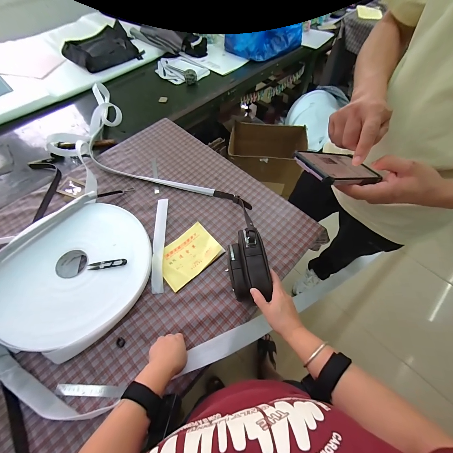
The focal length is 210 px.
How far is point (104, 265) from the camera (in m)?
0.553
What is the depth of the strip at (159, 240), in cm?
62.0
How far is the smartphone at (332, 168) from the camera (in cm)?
33.9
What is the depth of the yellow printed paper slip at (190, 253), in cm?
60.0
